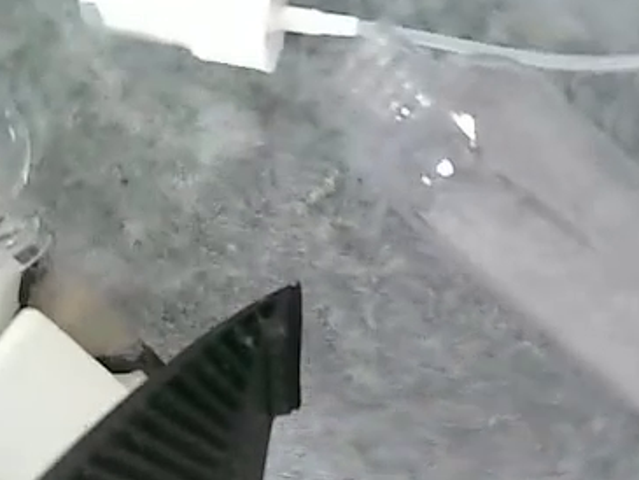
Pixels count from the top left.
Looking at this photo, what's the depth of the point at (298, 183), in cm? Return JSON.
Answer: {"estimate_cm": 20.6}
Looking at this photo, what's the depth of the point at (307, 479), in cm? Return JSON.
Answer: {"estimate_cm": 26.7}
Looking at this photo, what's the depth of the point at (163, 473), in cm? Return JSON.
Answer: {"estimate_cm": 9.6}
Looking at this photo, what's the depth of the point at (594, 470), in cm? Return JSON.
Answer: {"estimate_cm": 24.3}
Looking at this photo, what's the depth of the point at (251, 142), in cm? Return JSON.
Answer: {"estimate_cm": 20.2}
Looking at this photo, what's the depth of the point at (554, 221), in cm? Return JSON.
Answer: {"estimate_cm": 19.9}
